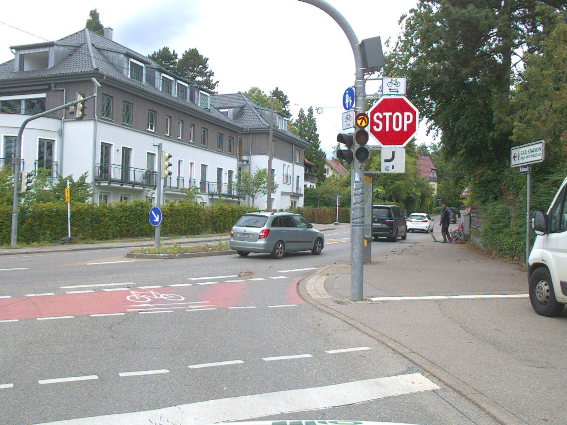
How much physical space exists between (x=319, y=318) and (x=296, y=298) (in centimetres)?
199

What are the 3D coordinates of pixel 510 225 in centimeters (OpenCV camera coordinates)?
(708, 38, 1781)

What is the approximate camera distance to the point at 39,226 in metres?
27.5

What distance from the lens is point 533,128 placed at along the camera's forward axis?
51.4 ft

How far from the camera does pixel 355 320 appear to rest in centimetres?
818

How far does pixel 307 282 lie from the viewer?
42.1 ft

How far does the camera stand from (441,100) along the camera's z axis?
24874 millimetres

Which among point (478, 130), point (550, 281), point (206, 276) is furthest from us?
point (478, 130)

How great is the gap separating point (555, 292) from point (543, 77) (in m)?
8.56

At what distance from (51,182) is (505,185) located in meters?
26.0

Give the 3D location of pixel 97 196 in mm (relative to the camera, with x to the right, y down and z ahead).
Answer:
(-11873, -963, 36658)

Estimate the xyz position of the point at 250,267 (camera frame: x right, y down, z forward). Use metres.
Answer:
(-0.91, 1.44, 15.54)

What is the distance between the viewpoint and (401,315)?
8602 mm

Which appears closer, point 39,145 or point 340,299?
point 340,299

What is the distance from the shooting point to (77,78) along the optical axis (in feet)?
119

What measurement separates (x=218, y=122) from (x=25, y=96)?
54.3ft

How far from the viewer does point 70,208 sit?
27.8m

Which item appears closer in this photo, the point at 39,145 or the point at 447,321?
the point at 447,321

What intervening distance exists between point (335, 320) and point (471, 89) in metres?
15.1

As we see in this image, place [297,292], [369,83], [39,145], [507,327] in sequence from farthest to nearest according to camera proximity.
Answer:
[39,145], [297,292], [369,83], [507,327]

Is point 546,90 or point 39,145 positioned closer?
point 546,90

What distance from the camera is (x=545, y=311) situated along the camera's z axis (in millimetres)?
8834

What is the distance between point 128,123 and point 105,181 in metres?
5.44
